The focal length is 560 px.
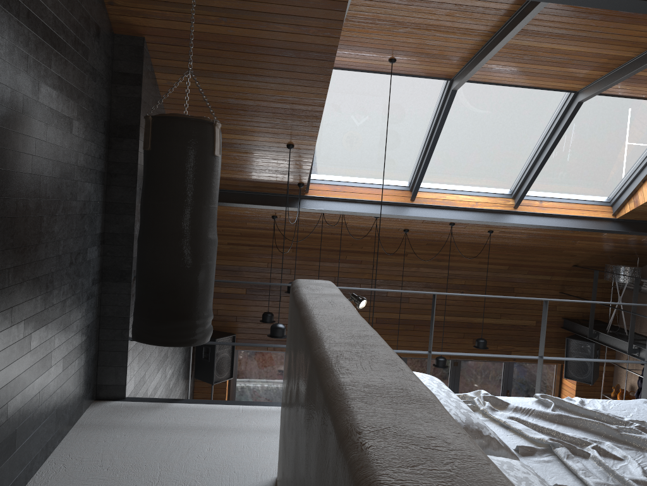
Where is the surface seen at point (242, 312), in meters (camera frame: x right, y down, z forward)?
(-1.27, 1.12, 8.83)

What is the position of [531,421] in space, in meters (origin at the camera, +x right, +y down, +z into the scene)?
(0.91, 0.78, 2.45)

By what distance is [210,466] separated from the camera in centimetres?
317

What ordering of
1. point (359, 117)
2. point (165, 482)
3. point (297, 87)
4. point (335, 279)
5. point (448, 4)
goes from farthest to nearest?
point (335, 279) > point (359, 117) > point (297, 87) > point (448, 4) > point (165, 482)

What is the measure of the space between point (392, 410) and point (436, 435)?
13 cm

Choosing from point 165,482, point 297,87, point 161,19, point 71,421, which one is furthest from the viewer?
point 297,87

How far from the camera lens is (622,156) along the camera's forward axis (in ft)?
21.5

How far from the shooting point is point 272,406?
13.8 feet

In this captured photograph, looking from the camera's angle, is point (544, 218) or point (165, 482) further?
point (544, 218)

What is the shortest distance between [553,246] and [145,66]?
6.32 metres

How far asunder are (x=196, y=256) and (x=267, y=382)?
22.1 ft

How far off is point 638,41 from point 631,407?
10.3ft

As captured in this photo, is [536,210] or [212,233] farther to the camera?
[536,210]

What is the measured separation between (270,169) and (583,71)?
10.4 feet

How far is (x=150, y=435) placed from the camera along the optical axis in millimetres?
3534

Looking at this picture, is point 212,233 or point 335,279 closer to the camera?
point 212,233

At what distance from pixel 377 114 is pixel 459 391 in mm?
5760

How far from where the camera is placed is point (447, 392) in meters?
2.28

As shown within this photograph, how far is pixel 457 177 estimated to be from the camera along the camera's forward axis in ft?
22.3

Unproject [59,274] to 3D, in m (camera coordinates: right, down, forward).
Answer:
(-1.47, 0.18, 3.12)

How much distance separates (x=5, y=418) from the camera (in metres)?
2.52

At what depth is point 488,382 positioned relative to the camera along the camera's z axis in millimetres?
9810

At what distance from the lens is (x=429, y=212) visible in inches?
268
